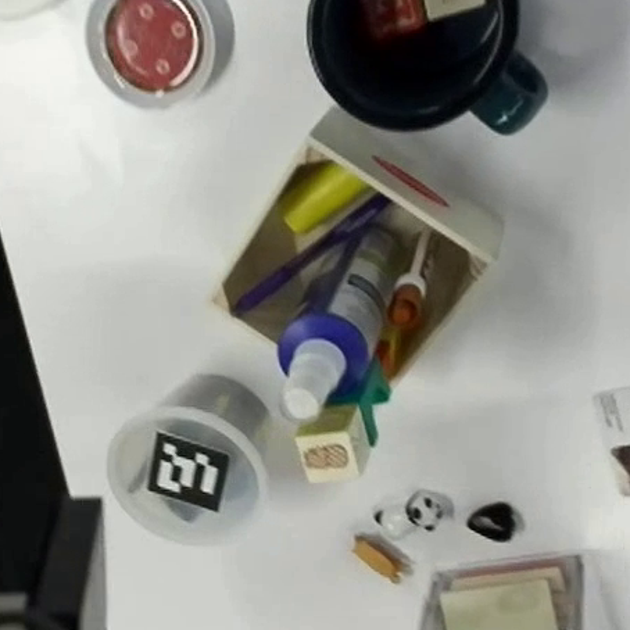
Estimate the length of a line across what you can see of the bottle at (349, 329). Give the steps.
Actual size ≈ 4.3 cm
Opposite edges: (303, 306), (375, 342)
Size in the image = √((375 - 303)² + (342 - 306)²) = 80 px
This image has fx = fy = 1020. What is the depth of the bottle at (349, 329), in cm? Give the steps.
Depth = focal length × actual size / size in the image = 1020 × 4.3 / 80 = 54.8 cm
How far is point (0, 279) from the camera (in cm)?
171.0
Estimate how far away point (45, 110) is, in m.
0.688
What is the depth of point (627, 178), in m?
0.588
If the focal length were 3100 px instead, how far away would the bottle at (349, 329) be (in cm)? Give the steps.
Depth = focal length × actual size / size in the image = 3100 × 4.3 / 80 = 166.6 cm
